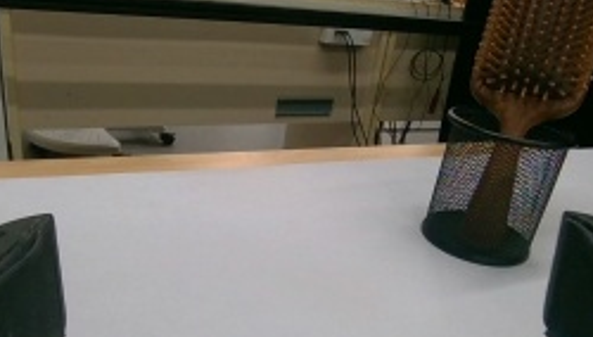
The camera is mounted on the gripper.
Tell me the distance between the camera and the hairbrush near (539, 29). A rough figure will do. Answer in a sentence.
Relative to the camera, the hairbrush near (539, 29) sits at a depth of 40 centimeters.
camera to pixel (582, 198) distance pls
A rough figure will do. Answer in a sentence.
Pixel (582, 198) has a depth from the camera of 56 centimeters.
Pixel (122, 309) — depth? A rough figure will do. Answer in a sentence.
In this image, the depth of pixel (122, 309) is roughly 27 centimeters.
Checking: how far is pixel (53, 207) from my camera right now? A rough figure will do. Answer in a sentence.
From the viewpoint of this photo, pixel (53, 207) is 37 centimeters away.
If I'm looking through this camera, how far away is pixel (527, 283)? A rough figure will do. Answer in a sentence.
Measured from the camera, pixel (527, 283) is 37 centimeters away.
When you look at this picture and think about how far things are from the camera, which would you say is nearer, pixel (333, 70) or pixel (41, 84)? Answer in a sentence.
Looking at pixel (333, 70) and pixel (41, 84), what sits nearer the lens is pixel (41, 84).
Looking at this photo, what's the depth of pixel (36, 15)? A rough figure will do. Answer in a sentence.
The distance between the lens and pixel (36, 15) is 124 centimeters.
